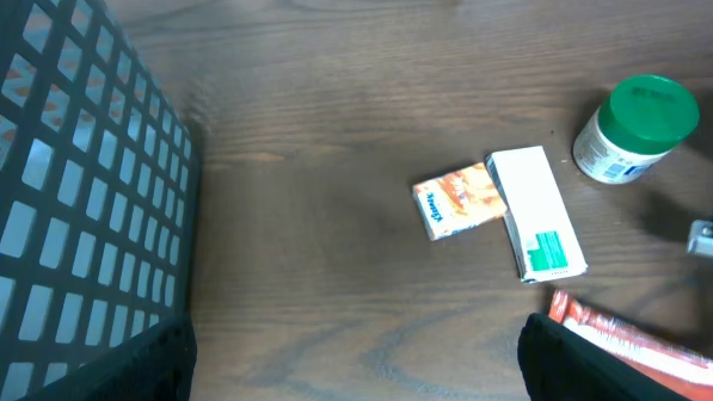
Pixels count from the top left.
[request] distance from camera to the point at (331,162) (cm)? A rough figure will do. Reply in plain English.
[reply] From the viewpoint of this photo, the point at (331,162) is 42 cm away.
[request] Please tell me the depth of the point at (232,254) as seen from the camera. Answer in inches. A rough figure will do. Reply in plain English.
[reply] Measured from the camera, the point at (232,254) is 16 in away.
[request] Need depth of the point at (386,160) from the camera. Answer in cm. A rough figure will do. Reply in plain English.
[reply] From the viewpoint of this photo, the point at (386,160) is 42 cm away.
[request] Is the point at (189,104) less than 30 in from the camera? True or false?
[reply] true
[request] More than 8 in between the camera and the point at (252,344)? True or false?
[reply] true
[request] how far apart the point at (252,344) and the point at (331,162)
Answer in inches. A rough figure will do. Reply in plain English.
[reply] The straight-line distance between the point at (252,344) and the point at (331,162) is 8 in.
